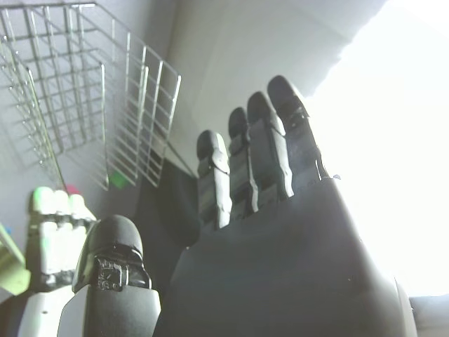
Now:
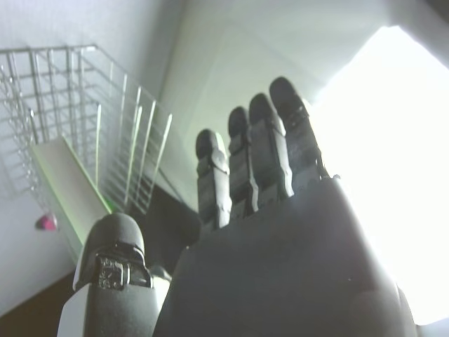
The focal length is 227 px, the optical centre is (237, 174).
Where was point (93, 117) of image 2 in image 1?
[98, 85]
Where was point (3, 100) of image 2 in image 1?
[0, 64]
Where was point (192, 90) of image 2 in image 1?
[200, 54]
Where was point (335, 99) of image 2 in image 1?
[359, 58]
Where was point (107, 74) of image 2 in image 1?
[109, 33]
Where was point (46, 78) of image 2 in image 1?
[44, 39]
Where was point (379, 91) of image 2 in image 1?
[409, 48]
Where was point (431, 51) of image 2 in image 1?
out of view
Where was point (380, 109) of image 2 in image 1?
[409, 69]
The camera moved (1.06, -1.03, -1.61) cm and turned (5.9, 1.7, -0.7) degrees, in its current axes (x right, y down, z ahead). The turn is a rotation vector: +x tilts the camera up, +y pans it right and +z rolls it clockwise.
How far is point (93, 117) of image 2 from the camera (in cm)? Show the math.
In image 1: (98, 85)
Lens distortion: small
With the camera's turn undone = (98, 85) rotated by (-5.9, -1.7, 0.7) degrees = (95, 108)
Parallax in y = 108 - 117 = -9 px, too small to triangulate
Estimated depth ≈ 35.7 cm
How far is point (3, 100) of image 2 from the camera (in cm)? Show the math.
In image 1: (0, 64)
Lens distortion: too large to triangulate
Estimated depth ≈ 25.2 cm
